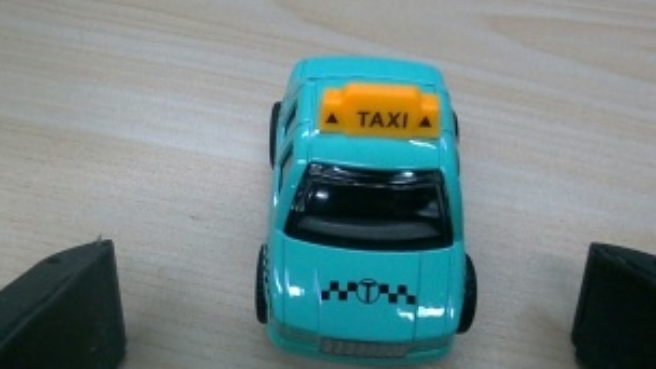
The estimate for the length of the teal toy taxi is 5.2 cm.
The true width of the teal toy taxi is 3.0 cm.
